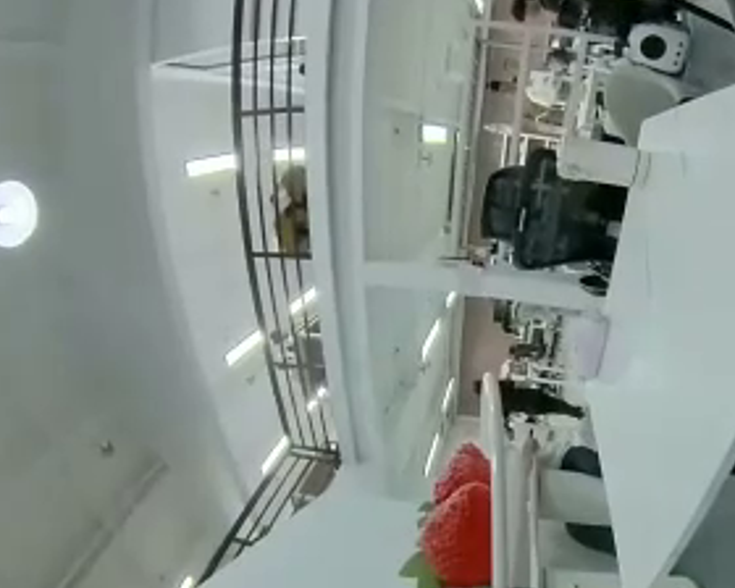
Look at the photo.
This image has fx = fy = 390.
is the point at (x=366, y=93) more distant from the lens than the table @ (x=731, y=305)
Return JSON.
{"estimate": true}
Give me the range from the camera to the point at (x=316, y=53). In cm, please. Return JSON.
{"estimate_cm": 328.9}
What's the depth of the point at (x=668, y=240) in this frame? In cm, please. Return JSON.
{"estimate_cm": 53.0}
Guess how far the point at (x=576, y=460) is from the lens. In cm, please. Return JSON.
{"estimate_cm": 185.1}
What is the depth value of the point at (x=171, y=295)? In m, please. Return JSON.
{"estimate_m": 5.406}
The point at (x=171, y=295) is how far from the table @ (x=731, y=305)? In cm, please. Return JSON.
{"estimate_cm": 588.7}
